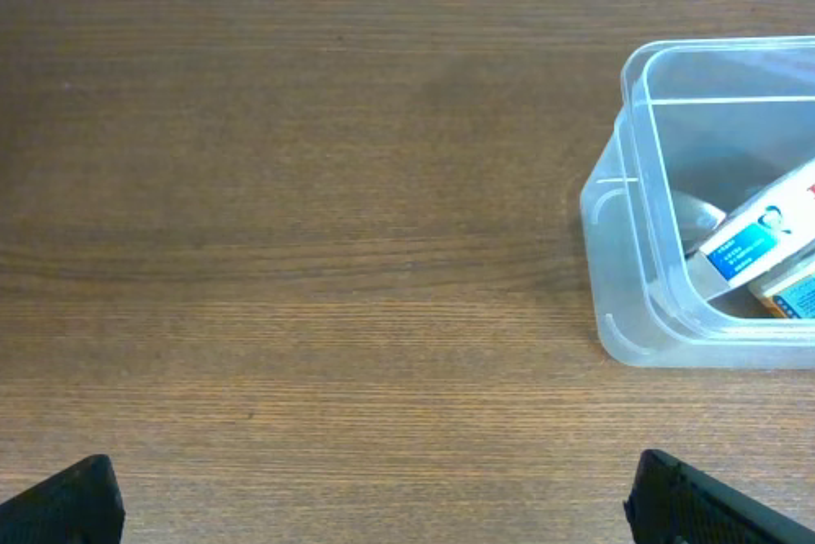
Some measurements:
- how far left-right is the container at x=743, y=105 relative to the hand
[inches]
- Right: 7.0 inches
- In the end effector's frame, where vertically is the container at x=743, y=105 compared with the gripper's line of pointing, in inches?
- Up: 1.7 inches
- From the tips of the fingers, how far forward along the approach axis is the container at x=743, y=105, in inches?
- 7.8 inches
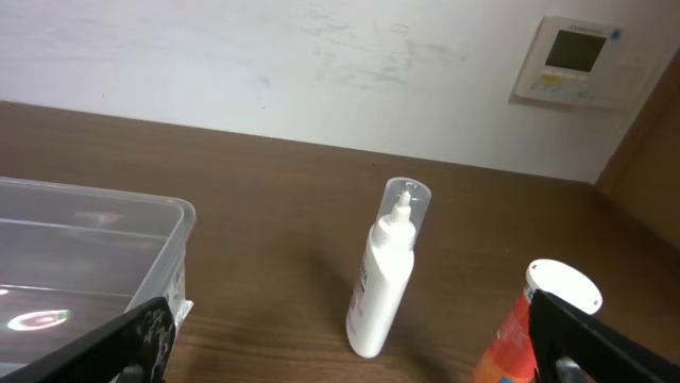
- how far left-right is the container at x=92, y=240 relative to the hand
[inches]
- Left: 7.4 inches
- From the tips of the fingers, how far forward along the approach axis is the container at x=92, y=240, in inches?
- 5.9 inches
